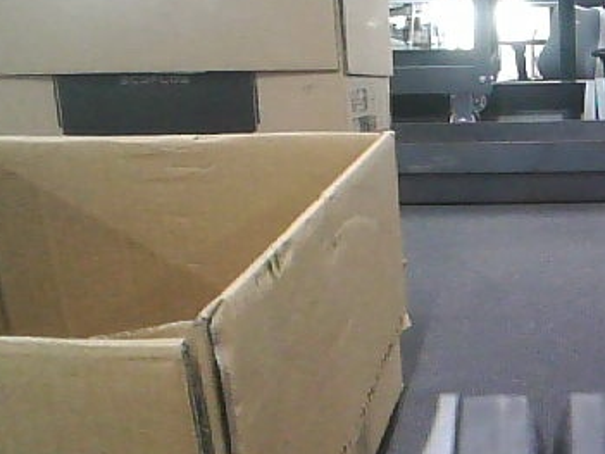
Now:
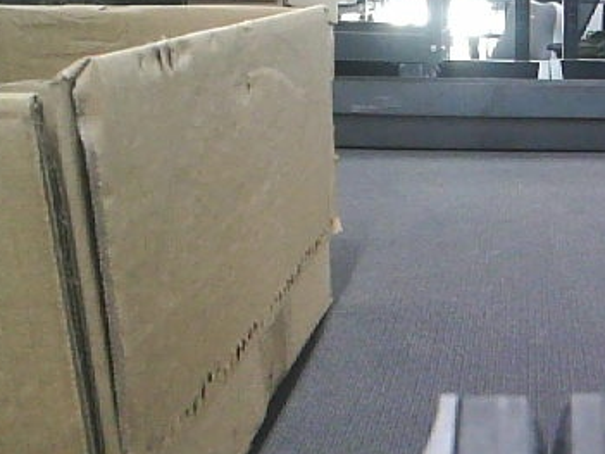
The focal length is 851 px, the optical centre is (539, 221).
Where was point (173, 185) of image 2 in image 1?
[282, 366]
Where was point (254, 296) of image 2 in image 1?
[343, 420]
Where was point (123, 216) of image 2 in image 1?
[249, 415]
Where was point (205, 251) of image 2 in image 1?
[306, 405]
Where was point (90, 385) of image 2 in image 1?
out of view
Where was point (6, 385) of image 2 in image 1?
out of view
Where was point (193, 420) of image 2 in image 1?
out of view
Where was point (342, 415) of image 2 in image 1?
out of view
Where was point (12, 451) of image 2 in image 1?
out of view
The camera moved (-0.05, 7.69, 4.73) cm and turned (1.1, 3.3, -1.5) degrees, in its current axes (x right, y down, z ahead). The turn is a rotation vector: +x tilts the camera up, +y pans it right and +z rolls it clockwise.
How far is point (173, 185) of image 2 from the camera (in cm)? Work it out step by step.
Same point in image 1: (282, 366)
Lens distortion: small
Corrected for the turn = (282, 366) rotated by (-1.1, -3.3, 1.5) degrees = (222, 378)
Parallax in y = 378 - 185 = 193 px
Pixels from centre = 378 - 221 = 157 px
Depth = (focal length · move down - pixels from centre · move ahead) / parallax = (851 · 7.69 - 157 · 4.73) / 193 = (6544.19 - 742.61) / 193 = 5801.58 / 193 = 30.1 cm
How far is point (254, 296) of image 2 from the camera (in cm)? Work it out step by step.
Same point in image 1: (343, 420)
Lens distortion: small
Corrected for the turn = (343, 420) rotated by (-1.1, -3.3, 1.5) degrees = (284, 435)
Parallax in y = 435 - 296 = 139 px
Pixels from centre = 435 - 221 = 214 px
Depth = (focal length · move down - pixels from centre · move ahead) / parallax = (851 · 7.69 - 214 · 4.73) / 139 = (6544.19 - 1012.22) / 139 = 5531.97 / 139 = 39.8 cm
